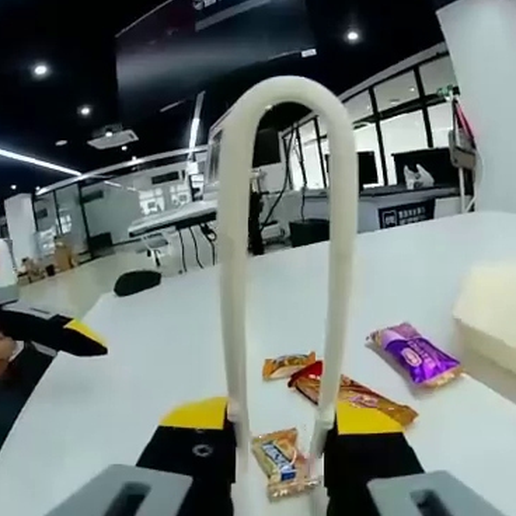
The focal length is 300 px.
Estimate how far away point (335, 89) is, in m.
4.017
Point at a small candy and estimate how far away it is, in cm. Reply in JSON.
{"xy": [276, 369], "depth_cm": 21.7}
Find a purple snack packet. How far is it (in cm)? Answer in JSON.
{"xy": [429, 366], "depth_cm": 17.1}
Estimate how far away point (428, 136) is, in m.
3.000
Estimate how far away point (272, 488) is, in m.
0.117
